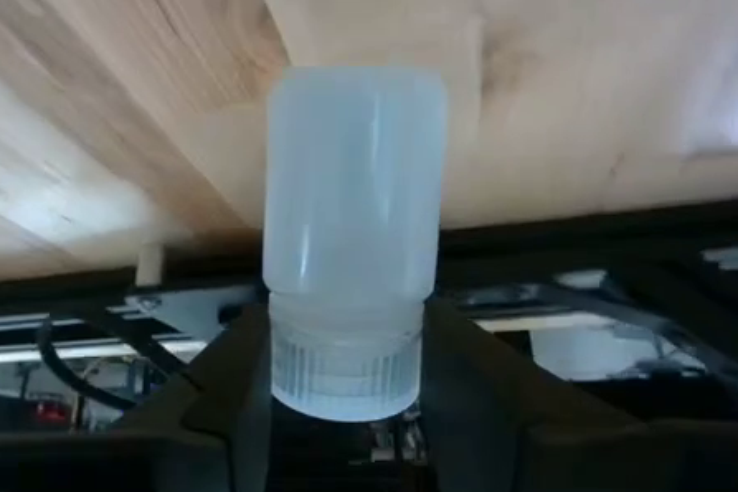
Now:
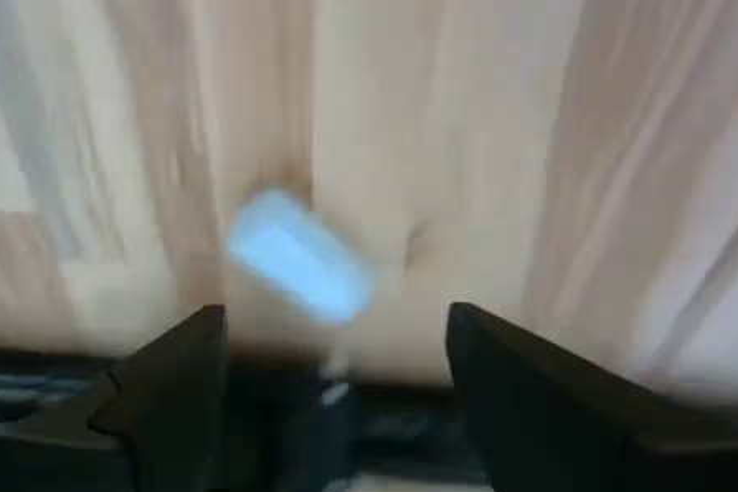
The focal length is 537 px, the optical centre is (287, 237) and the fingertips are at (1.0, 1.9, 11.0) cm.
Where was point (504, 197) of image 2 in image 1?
out of view
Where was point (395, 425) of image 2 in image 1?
[503, 294]
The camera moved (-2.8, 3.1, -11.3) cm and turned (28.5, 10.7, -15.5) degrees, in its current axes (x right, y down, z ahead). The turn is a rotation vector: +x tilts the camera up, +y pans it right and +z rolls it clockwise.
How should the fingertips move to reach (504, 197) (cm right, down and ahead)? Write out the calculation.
In image 1: out of view, so can't triangulate
Estimated depth ≈ 23.0 cm
Right of the camera = (x - centre x) * depth / focal length = (504 - 287) * 23.0 / 537 = 9.3 cm
Down from the camera = (y - centre y) * depth / focal length = (197 - 237) * 23.0 / 537 = -1.7 cm
Offset = (right, down, depth) - fingertips = (9.3, -1.7, 23.0) - (1.0, 1.9, 11.0) = (8.3, -3.6, 12.0) cm
Would closing now pinch that exact spot? no
